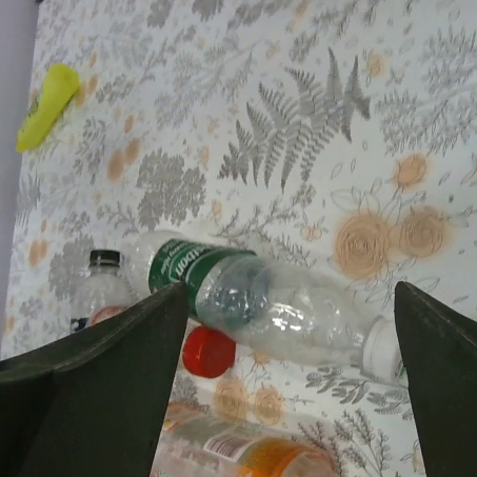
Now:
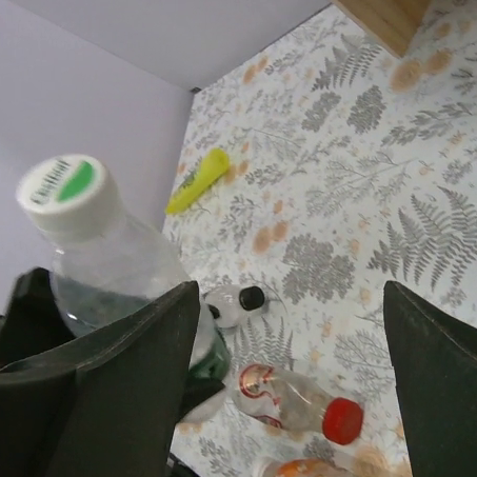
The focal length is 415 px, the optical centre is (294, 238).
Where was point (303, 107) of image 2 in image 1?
[148, 0]
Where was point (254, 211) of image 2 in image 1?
[106, 133]
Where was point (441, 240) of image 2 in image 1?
[290, 131]
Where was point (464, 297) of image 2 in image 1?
[314, 193]
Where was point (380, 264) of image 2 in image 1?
[230, 171]
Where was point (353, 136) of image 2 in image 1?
[198, 25]
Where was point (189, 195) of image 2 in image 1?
[37, 125]
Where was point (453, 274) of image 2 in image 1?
[302, 168]
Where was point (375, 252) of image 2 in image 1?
[225, 157]
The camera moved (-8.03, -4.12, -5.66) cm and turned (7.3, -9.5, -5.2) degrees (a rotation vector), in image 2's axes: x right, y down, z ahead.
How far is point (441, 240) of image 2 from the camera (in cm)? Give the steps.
In image 1: (290, 131)
Lens distortion: small
With the camera's turn undone = (290, 131) rotated by (-7.3, 9.5, 5.2) degrees = (366, 188)
Parallax in x = 366 - 441 = -75 px
Pixels from centre = 366 - 294 = 72 px
Depth = (focal length * move right - pixels from centre * move ahead) / parallax = (415 * (-8.03) - 72 * (-5.66)) / (-75) = (-3332.45 - (-407.52)) / (-75) = -2924.93 / (-75) = 39.0 cm
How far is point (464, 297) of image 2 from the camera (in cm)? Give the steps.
In image 1: (314, 193)
Lens distortion: small
With the camera's turn undone = (314, 193) rotated by (-7.3, 9.5, 5.2) degrees = (386, 251)
Parallax in x = 386 - 464 = -78 px
Pixels from centre = 386 - 294 = 92 px
Depth = (focal length * move right - pixels from centre * move ahead) / parallax = (415 * (-8.03) - 92 * (-5.66)) / (-78) = (-3332.45 - (-520.72)) / (-78) = -2811.73 / (-78) = 36.0 cm
